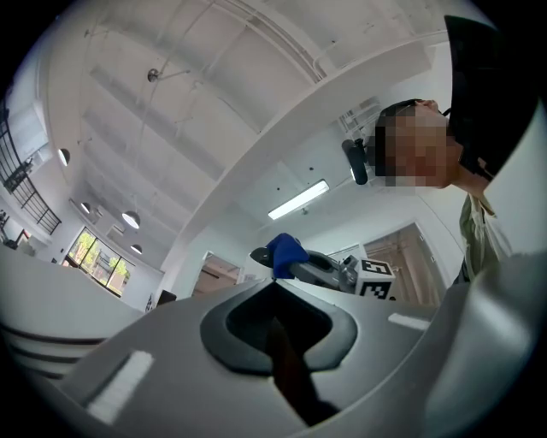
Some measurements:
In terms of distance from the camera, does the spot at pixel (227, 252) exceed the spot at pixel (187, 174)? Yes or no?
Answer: yes
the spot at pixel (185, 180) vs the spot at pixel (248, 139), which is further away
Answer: the spot at pixel (185, 180)
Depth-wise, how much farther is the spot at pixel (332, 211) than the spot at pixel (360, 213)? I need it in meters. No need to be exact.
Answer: ~0.5 m
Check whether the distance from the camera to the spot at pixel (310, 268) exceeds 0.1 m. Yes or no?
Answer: yes
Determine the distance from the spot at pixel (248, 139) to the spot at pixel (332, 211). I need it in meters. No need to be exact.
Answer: ~2.3 m
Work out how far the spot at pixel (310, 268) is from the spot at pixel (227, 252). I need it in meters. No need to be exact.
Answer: ~3.1 m
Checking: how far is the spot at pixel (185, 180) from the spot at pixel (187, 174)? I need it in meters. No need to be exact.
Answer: ~0.2 m
